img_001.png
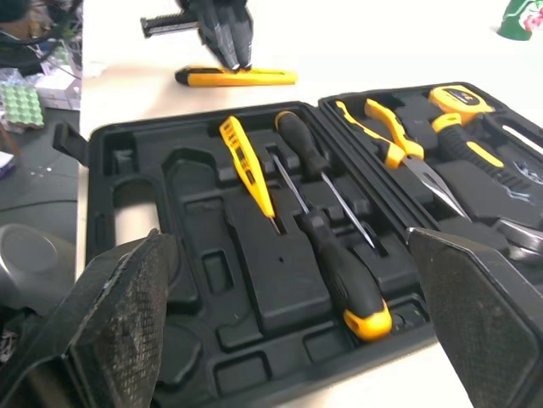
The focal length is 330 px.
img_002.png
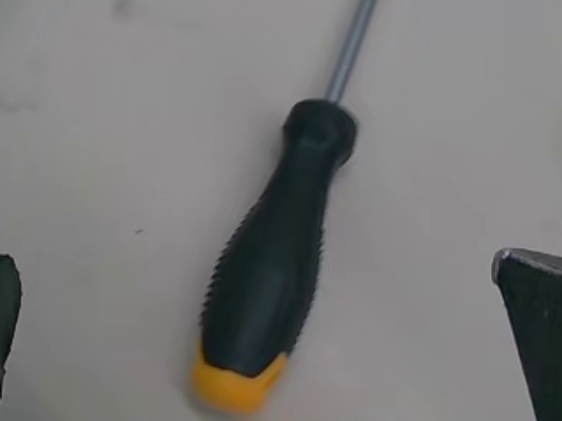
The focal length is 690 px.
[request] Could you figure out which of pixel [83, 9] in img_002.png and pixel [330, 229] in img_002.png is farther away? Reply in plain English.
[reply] Of pixel [83, 9] in img_002.png and pixel [330, 229] in img_002.png, the one sitting further away is pixel [83, 9] in img_002.png.
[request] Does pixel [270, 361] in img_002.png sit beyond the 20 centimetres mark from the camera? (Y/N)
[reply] N
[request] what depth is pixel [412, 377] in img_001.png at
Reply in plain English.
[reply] From the lens, pixel [412, 377] in img_001.png is about 16.9 centimetres away.
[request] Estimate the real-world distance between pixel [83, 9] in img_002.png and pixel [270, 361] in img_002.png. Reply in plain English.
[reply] The straight-line distance between pixel [83, 9] in img_002.png and pixel [270, 361] in img_002.png is 14.0 centimetres.
